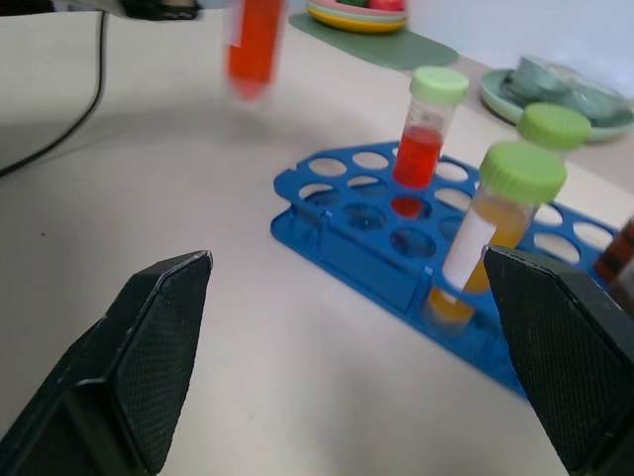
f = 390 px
pixel [326, 375]–pixel [436, 163] distance (cm): 16.2
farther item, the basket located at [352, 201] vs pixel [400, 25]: no basket in this image
pixel [187, 352] depth from viewpoint (cm): 8.2
pixel of the rack: [337, 227]
